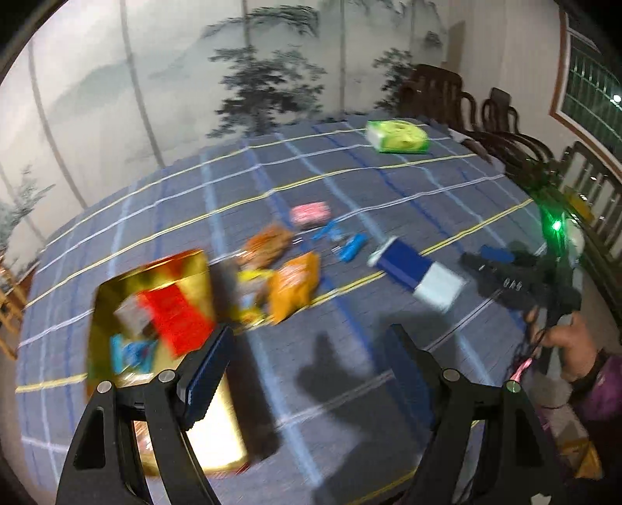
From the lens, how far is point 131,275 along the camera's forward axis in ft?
0.788

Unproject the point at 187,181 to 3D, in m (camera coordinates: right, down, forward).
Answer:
(-0.265, -0.178, 0.449)

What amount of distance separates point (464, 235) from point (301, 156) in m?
0.360

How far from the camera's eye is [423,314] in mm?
248

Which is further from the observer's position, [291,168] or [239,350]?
[291,168]

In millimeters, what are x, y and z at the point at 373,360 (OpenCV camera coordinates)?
(64, 97, 221)

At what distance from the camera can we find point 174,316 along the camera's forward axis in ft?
0.734

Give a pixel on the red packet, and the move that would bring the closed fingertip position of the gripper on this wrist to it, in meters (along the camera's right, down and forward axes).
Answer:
(175, 319), offset (-0.143, 0.024, 0.091)

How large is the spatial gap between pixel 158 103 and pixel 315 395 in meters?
1.137

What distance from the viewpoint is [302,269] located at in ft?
0.828

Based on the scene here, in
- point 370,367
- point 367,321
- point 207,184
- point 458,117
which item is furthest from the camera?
point 458,117

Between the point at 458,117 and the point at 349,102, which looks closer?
the point at 349,102

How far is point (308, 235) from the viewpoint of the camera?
1.082ft

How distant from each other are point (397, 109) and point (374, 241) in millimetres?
1424

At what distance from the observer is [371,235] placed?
32.6 centimetres

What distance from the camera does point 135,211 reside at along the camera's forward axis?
1.307 ft

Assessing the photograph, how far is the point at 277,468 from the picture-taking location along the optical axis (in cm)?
15.6

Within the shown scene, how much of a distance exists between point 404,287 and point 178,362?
0.906 feet
